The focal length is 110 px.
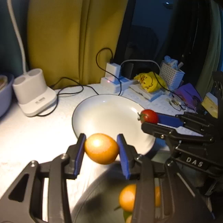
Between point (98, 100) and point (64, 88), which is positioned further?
point (64, 88)

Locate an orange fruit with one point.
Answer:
(101, 148)

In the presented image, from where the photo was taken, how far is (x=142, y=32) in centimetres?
39.3

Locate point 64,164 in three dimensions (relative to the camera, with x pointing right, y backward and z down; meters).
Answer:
(-0.036, -0.069, 0.042)

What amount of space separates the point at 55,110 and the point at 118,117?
15.6cm

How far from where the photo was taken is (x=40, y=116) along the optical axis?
0.672 ft

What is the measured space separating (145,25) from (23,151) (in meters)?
0.648

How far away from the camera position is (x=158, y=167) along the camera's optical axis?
73 mm

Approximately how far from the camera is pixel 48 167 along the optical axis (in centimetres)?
6.5

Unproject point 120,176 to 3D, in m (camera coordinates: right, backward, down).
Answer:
(0.018, -0.152, 0.108)

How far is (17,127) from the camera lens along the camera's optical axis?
161 mm

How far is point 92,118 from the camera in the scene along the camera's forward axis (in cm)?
23.0

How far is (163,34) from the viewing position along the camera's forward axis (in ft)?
1.512

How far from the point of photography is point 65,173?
0.204ft

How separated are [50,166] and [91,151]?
44 mm

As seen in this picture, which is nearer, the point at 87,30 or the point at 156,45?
the point at 87,30

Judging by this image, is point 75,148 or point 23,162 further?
point 23,162

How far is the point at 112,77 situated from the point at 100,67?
0.053m

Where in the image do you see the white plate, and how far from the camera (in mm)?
[101,111], 253 mm
